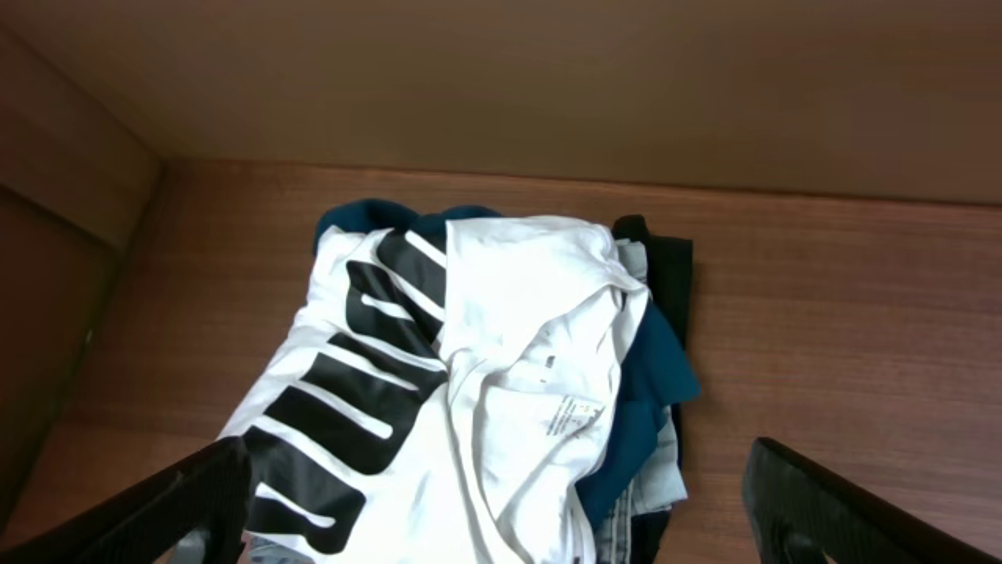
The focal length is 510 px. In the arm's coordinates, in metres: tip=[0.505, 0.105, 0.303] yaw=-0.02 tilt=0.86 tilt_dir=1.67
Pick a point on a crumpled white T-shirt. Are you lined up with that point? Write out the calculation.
Crumpled white T-shirt: pixel (501, 315)
Spot straight below the gripper: (545, 487)
Gap right in the image ≈ -0.024 m
Gap up in the image ≈ 0.097 m
Image right, in the arm's axes = (cos(yaw), sin(yaw)) = (cos(-0.02), sin(-0.02)) = (1.000, -0.020)
Image up, in the arm's axes = (-sin(yaw), cos(yaw)) = (0.020, 1.000)
Move = gap right × image right + gap up × image up = -0.024 × (1.000, -0.020) + 0.097 × (0.020, 1.000) = (-0.022, 0.097) m
Goal = tip + move = (0.505, 0.105) + (-0.022, 0.097) = (0.483, 0.202) m
Length of the move = √((-0.022)² + 0.097²) = 0.099 m
Lined up (within 0.02 m)? 0.099 ≥ 0.02, so no
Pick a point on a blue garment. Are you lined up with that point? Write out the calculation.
Blue garment: pixel (661, 368)
Spot straight below the gripper: (545, 487)
Gap right in the image ≈ 0.076 m
Gap up in the image ≈ 0.075 m
Image right, in the arm's axes = (cos(yaw), sin(yaw)) = (cos(-0.02), sin(-0.02)) = (1.000, -0.020)
Image up, in the arm's axes = (-sin(yaw), cos(yaw)) = (0.020, 1.000)
Move = gap right × image right + gap up × image up = 0.076 × (1.000, -0.020) + 0.075 × (0.020, 1.000) = (0.077, 0.073) m
Goal = tip + move = (0.505, 0.105) + (0.077, 0.073) = (0.582, 0.178) m
Length of the move = √(0.077² + 0.073²) = 0.106 m
Lined up (within 0.02 m)? 0.106 ≥ 0.02, so no
